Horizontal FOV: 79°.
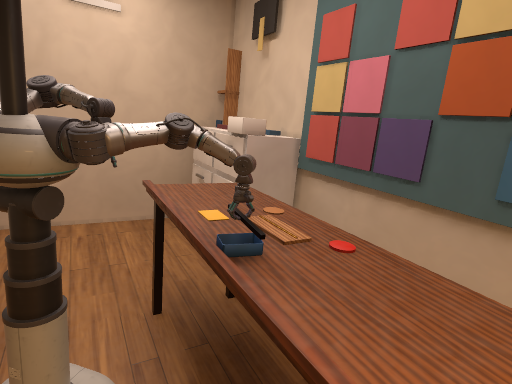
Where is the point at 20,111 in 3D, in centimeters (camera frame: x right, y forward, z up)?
(-56.4, 74.8, 19.3)

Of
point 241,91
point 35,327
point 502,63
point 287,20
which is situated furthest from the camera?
point 241,91

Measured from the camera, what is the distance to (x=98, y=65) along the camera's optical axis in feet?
9.652

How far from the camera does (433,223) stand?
63.00 inches

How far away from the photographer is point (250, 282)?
0.741m

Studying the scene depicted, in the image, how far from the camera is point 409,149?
1.647 meters

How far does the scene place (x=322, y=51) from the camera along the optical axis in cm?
219.6

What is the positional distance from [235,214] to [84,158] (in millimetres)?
446

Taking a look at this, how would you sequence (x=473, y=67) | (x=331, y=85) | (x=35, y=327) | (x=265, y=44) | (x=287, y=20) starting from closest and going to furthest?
(x=35, y=327) → (x=473, y=67) → (x=331, y=85) → (x=287, y=20) → (x=265, y=44)

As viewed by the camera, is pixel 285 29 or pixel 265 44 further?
pixel 265 44

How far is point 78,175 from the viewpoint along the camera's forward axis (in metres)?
3.075

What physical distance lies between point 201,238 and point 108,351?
3.383ft

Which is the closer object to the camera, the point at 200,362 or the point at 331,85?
the point at 200,362

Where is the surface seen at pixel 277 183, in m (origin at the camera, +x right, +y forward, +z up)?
(0.170, 2.476, 0.067)

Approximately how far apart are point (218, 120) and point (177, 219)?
2.512 m

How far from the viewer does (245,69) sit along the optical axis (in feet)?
10.788

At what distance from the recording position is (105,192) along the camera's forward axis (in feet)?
10.604

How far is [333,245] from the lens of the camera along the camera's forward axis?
3.482 ft

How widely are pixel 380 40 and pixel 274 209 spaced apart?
1193 mm

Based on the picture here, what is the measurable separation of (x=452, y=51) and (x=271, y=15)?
173.5 centimetres

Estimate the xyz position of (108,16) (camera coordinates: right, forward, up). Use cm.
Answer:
(-136.5, 289.0, 162.4)

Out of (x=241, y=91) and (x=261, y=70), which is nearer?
(x=261, y=70)

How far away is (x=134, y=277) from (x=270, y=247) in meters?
1.610
